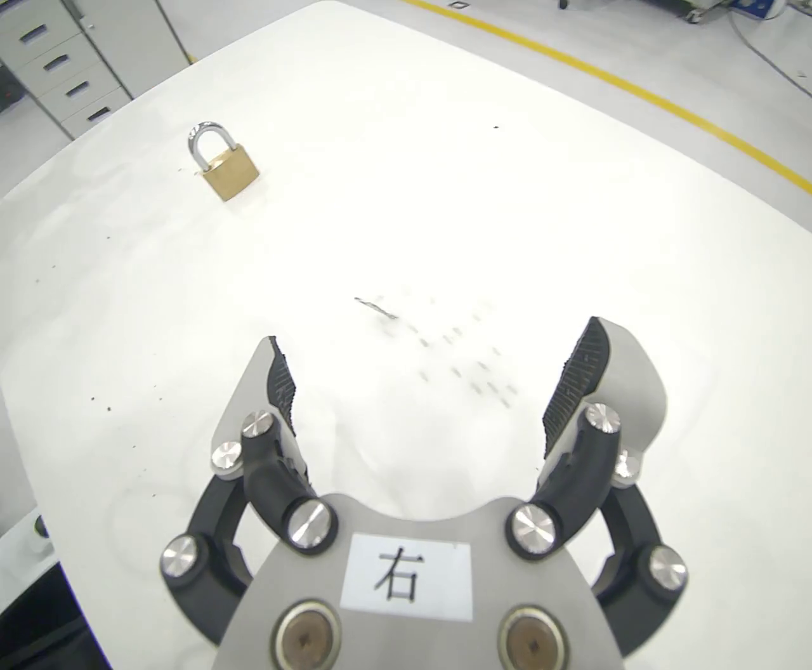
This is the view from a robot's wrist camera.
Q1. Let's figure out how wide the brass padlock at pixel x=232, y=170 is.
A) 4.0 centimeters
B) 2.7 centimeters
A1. A

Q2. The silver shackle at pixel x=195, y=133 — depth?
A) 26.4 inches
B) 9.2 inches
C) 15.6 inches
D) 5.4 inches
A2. B

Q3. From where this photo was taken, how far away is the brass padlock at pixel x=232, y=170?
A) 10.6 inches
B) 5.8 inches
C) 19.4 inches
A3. A

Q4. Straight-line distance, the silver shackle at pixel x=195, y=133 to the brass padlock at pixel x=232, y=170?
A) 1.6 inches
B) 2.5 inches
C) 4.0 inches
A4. A

